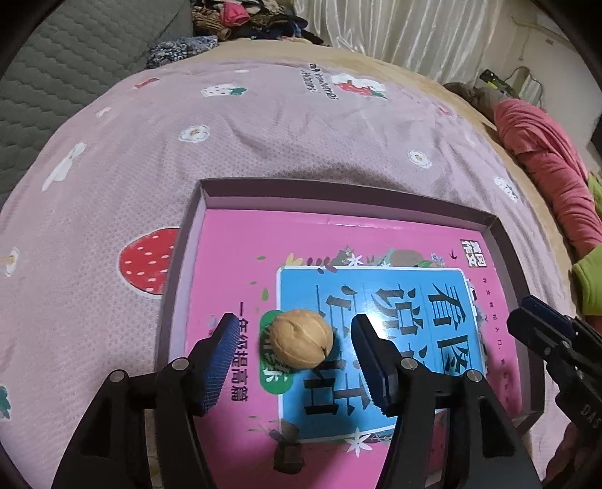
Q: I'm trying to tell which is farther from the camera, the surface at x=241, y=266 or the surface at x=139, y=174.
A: The surface at x=139, y=174
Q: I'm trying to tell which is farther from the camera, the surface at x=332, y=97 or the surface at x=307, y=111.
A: The surface at x=332, y=97
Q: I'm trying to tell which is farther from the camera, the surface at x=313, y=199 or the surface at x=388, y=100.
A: The surface at x=388, y=100
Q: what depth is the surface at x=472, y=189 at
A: 0.240 metres
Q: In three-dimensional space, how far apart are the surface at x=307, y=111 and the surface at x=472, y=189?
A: 0.247 metres
